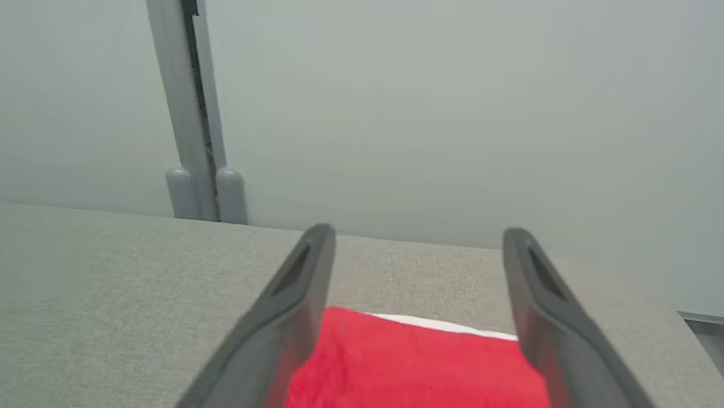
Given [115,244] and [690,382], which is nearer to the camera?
[690,382]

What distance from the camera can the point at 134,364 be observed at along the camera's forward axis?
0.955ft

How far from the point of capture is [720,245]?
2.229ft

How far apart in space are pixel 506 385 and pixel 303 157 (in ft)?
1.68

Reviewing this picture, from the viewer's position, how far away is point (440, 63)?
1.907 feet

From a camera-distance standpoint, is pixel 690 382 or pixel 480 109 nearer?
pixel 690 382

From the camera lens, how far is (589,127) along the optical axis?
603 millimetres

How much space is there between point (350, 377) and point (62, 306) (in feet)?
0.72

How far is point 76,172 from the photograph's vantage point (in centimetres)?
74.0

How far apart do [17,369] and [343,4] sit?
48.2 cm

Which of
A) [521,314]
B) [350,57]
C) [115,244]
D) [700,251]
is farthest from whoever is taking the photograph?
[700,251]

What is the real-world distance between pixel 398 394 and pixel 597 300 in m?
0.25

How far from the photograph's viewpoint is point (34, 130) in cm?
70.4

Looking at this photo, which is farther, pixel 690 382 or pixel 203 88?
pixel 203 88

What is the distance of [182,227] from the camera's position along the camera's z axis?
426 millimetres

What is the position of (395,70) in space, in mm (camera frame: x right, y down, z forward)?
(46, -183, 596)

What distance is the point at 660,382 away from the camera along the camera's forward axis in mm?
306

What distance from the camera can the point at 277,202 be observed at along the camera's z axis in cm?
75.7

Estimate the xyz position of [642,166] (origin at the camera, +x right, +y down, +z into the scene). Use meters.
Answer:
(0.437, -0.059, 0.624)

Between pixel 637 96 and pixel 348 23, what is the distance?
41.2cm

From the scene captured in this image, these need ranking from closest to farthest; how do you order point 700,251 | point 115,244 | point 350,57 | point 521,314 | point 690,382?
point 521,314
point 690,382
point 115,244
point 350,57
point 700,251

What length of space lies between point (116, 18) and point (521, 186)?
1.987 feet

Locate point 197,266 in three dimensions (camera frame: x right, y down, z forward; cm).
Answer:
(-13.4, 5.2, 37.7)
